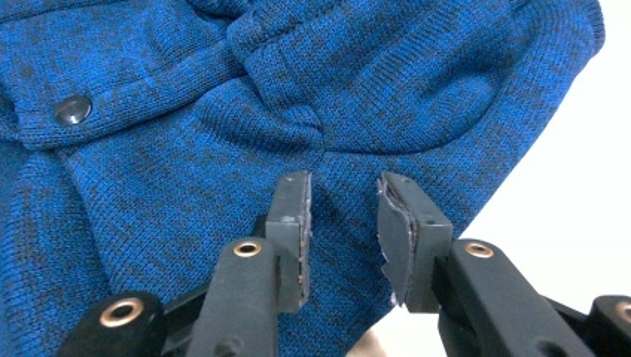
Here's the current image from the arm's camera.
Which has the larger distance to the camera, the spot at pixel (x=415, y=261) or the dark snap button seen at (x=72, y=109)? dark snap button seen at (x=72, y=109)
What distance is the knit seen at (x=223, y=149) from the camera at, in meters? 0.100
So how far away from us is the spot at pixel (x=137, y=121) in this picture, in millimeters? 101
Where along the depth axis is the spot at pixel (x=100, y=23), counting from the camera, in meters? 0.126
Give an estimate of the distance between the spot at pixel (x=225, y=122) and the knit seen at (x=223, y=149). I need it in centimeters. 0.8
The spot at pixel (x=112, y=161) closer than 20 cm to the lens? Yes.
